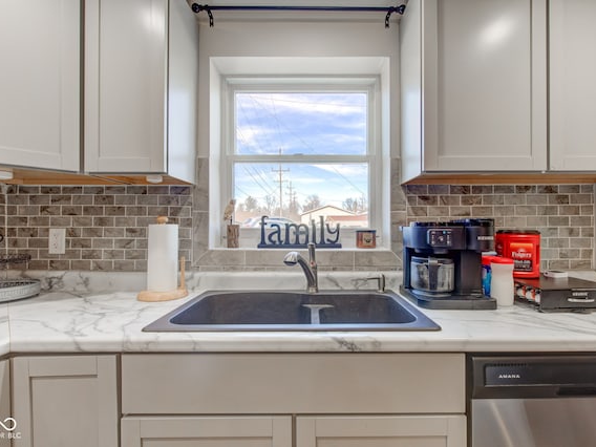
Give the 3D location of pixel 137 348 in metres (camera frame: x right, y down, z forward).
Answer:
(-0.45, 0.35, 0.87)

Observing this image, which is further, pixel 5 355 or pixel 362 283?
pixel 362 283

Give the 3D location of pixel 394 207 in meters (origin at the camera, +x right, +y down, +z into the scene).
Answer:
(0.49, -0.08, 1.54)

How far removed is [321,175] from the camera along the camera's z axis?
69.7 inches

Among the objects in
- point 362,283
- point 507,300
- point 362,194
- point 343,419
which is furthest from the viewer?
point 362,194

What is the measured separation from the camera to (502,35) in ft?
3.87

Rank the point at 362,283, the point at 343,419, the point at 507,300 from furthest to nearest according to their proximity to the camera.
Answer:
the point at 362,283 > the point at 507,300 > the point at 343,419

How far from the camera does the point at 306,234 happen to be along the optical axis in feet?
5.40

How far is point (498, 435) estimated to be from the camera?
836mm

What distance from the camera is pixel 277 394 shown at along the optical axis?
86 centimetres

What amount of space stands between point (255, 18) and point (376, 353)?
63.6 inches

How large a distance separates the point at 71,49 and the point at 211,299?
113 centimetres

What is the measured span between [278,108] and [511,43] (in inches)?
45.1

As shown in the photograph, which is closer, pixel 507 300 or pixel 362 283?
pixel 507 300

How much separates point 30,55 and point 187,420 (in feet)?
4.38

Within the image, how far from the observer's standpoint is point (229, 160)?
69.9 inches

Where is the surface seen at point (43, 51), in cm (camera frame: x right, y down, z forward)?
(-92, -62, 114)

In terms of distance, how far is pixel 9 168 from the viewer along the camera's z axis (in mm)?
1120

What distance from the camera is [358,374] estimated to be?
2.81 ft

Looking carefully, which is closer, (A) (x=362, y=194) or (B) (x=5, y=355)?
(B) (x=5, y=355)

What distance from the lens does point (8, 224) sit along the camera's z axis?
5.14 ft

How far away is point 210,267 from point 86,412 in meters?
0.77

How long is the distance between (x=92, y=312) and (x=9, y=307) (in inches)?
13.6
